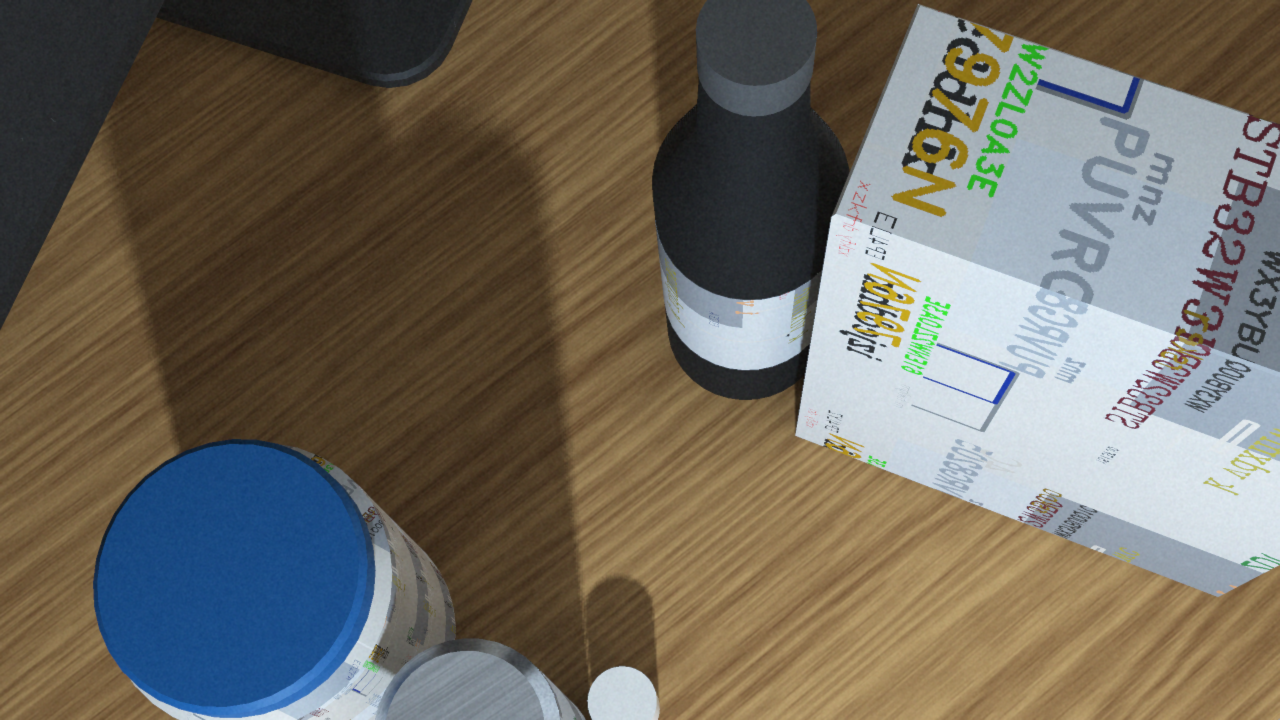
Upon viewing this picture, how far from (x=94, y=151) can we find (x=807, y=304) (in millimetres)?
313

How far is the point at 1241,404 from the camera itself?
15.87 inches

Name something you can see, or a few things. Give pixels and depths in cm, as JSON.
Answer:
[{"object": "jar", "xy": [263, 588], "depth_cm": 45.2}]

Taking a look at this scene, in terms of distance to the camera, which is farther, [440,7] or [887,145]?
[440,7]

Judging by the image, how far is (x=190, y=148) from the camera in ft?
2.139

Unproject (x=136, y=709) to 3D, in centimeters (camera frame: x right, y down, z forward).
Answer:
(-18.4, 12.8, 58.6)

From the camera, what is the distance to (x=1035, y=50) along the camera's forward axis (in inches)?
15.97

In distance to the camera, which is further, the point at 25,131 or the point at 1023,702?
the point at 1023,702

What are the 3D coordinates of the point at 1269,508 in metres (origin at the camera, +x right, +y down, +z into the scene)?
(0.183, 0.043, 0.467)

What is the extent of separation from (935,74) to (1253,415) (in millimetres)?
118

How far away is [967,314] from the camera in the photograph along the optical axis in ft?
1.379

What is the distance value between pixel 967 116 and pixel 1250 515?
0.167m

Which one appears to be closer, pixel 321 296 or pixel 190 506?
pixel 190 506

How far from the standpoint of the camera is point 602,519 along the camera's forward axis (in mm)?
598

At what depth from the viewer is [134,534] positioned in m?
0.459

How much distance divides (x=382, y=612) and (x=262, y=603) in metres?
0.036

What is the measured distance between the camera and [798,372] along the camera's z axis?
0.598 meters

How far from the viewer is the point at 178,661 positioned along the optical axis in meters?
0.447
